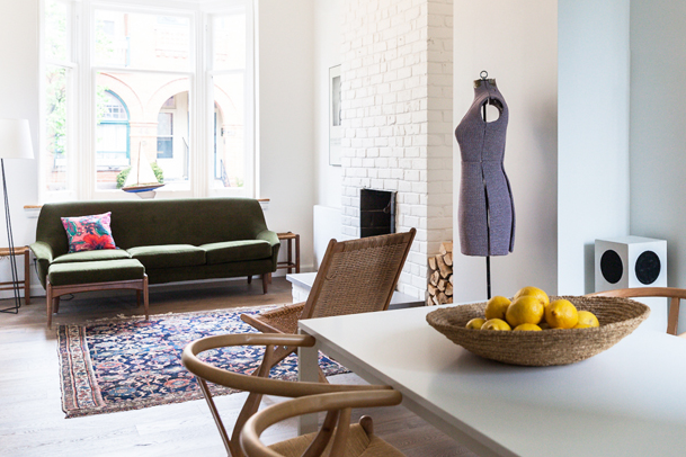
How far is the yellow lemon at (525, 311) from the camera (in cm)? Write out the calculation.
Opposite edges: (505, 312), (544, 312)
Physical size ≈ 7.5 cm
Size in pixels = 544 − 505 = 39 px
Focal length ≈ 740 px
Distance = focal length × physical size / size in pixels = 740 × 7.5 / 39 = 142.3 cm
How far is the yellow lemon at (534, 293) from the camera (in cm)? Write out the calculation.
Opposite edges: (514, 294), (550, 300)
Physical size ≈ 7.4 cm
Size in pixels = √((550 − 514)² + (300 − 294)²) = 36 px
Distance = focal length × physical size / size in pixels = 740 × 7.4 / 36 = 152.1 cm
